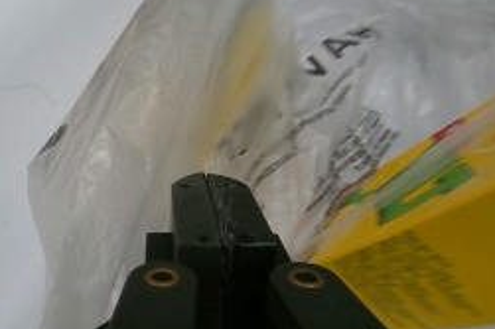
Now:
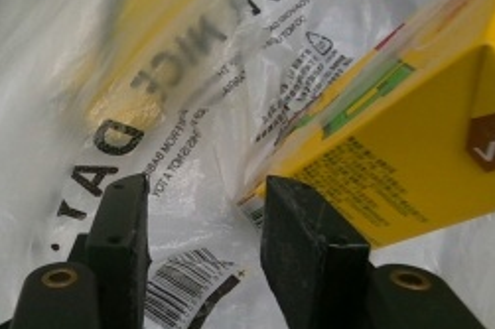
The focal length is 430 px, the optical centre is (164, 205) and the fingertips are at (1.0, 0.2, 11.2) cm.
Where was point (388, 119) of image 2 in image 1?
[448, 219]
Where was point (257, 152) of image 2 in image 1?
[307, 222]
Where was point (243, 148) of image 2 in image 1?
[294, 218]
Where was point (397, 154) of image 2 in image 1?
[454, 251]
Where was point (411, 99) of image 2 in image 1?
[471, 206]
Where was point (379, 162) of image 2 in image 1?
[436, 256]
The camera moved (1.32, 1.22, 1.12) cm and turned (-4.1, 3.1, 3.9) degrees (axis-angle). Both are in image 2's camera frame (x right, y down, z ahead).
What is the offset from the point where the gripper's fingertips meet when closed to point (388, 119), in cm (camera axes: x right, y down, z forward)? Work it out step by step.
In image 1: (448, 219)
Lens distortion: small
Corrected for the turn = (448, 219) rotated by (4.1, -3.1, -3.9) degrees = (415, 170)
Disparity in y = 170 - 119 = 51 px
Pixels from centre = 170 - 205 = -35 px
Depth = (focal length · move down - pixels from centre · move ahead) / disparity = (430 · 1.22 - (-35) · 1.12) / 51 = (524.6 - (-39.2)) / 51 = 563.8 / 51 = 11.1 cm
Right of the camera = (x - centre x) · depth / focal length = (388 - 164) · 11.1 / 430 = 5.8 cm
Down from the camera = (y - centre y) · depth / focal length = (119 - 205) · 11.1 / 430 = -2.2 cm
Offset = (right, down, depth) - fingertips = (5.8, -2.2, 11.1) - (1.0, 0.2, 11.2) = (4.8, -2.4, -0.1) cm
If I closed now, would that point be between the fingertips? no
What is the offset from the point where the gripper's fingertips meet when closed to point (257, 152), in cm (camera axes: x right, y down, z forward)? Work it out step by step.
In image 1: (307, 222)
Lens distortion: small
Corrected for the turn = (307, 222) rotated by (4.1, -3.1, -3.9) degrees = (281, 182)
Disparity in y = 182 - 152 = 30 px
Pixels from centre = 182 - 205 = -23 px
Depth = (focal length · move down - pixels from centre · move ahead) / disparity = (430 · 1.22 - (-23) · 1.12) / 30 = (524.6 - (-25.76)) / 30 = 550.36 / 30 = 18.3 cm
Right of the camera = (x - centre x) · depth / focal length = (257 - 164) · 18.3 / 430 = 4.0 cm
Down from the camera = (y - centre y) · depth / focal length = (152 - 205) · 18.3 / 430 = -2.3 cm
Offset = (right, down, depth) - fingertips = (4.0, -2.3, 18.3) - (1.0, 0.2, 11.2) = (3.0, -2.5, 7.1) cm
If I closed now, would that point be between the fingertips? no
